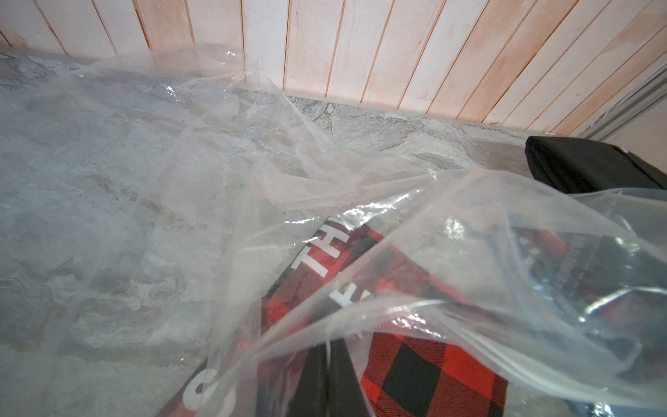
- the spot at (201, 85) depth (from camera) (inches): 13.7
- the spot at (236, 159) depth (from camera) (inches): 11.5
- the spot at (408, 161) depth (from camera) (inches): 14.2
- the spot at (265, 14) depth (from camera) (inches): 13.1
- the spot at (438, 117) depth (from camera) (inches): 19.0
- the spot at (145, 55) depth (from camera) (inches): 13.9
